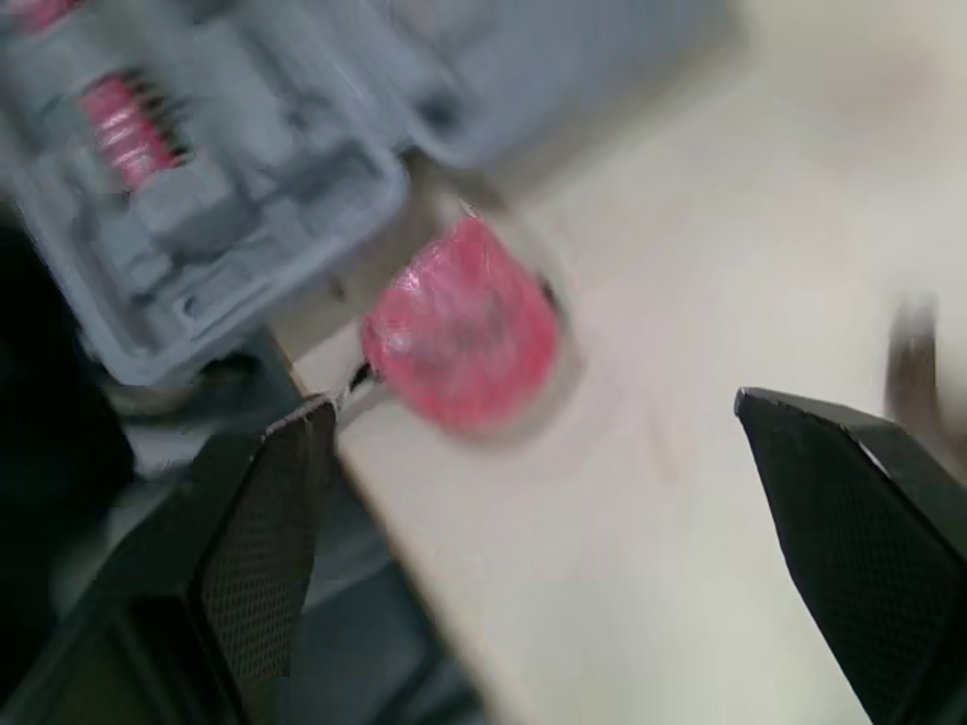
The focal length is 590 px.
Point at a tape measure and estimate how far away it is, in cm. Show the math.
Pixel: (461, 323)
Edges: (403, 270), (532, 399)
Apparent size = √((532 - 403)² + (399 - 270)²) = 182 px
Real size ≈ 6.0 cm
Distance from the camera = focal length × real size / apparent size = 590 × 6.0 / 182 = 19.5 cm
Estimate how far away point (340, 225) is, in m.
0.19
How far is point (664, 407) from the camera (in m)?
0.19
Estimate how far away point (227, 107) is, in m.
0.21
